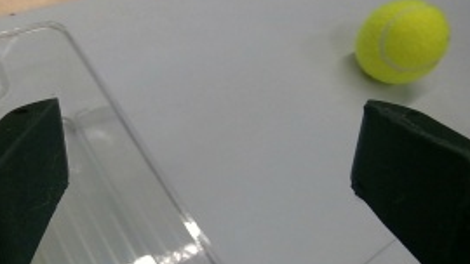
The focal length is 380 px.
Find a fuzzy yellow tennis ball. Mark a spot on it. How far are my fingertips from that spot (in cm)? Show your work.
Where the fingertips would meet: at (202, 138), depth ~ 10.8 cm
Fuzzy yellow tennis ball: at (402, 39), depth ~ 28.1 cm
Ahead = object depth - fingertip depth = 28.1 - 10.8 = 17.3 cm
Right of the fingertips ~ 15.8 cm
Down from the fingertips ~ -8.2 cm
Straight-line distance = sqrt(ahead**2 + right**2 + down**2) = sqrt(17.3**2 + 15.8**2 + (-8.2)**2) = 24.8 cm
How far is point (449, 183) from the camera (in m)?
0.074
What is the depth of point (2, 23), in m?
0.298
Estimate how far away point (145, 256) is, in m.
0.208
